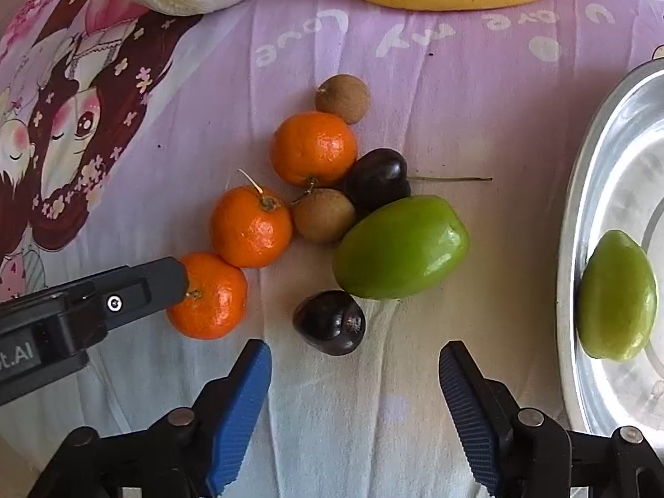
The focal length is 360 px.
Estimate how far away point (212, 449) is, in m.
0.07
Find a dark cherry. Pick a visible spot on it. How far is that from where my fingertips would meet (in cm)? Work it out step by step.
Where the fingertips would meet: at (354, 349), depth ≈ 12.9 cm
Dark cherry: at (330, 318), depth ≈ 14.1 cm
Forward = object depth - fingertip depth = 14.1 - 12.9 = 1.2 cm
Right of the fingertips ≈ -0.9 cm
Down from the fingertips ≈ -1.0 cm
Total distance = √(forward² + right² + down²) = √(1.2² + (-0.9)² + (-1.0)²) = 1.8 cm
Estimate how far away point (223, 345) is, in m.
0.17
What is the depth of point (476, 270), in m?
0.15
